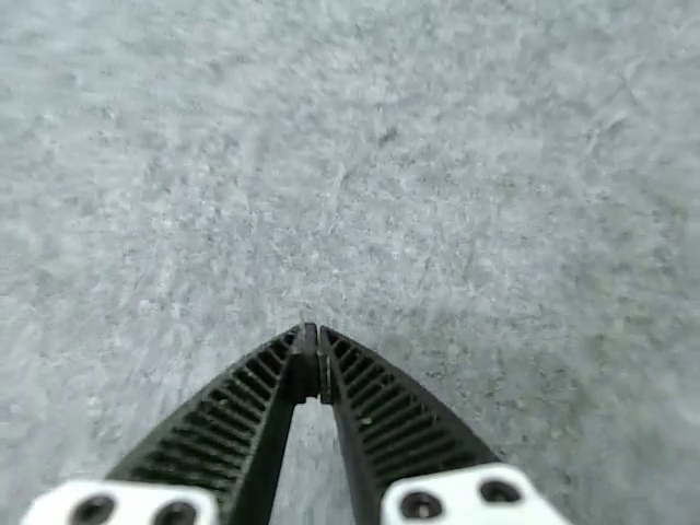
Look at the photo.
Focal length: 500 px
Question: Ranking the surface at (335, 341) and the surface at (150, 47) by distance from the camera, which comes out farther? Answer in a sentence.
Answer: The surface at (150, 47) is further away.

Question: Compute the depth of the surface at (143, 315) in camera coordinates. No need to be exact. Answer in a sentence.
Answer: I'd say 17 cm.

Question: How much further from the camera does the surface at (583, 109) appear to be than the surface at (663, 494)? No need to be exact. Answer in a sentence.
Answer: My estimate is 4 cm.

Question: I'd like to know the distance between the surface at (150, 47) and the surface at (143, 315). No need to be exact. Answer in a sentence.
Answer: They're about 11 cm apart.

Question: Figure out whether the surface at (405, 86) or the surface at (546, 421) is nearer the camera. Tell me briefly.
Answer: Closer: the surface at (546, 421)

